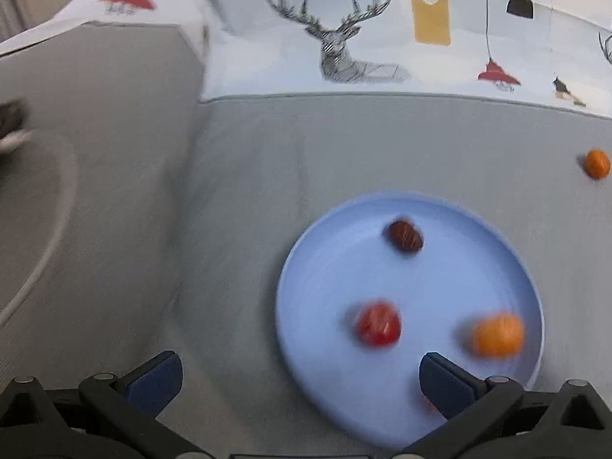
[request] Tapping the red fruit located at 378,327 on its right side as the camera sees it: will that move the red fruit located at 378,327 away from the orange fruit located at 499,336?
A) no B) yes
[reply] B) yes
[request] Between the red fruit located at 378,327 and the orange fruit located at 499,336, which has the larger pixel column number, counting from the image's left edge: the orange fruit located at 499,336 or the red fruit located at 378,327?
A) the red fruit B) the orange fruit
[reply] B) the orange fruit
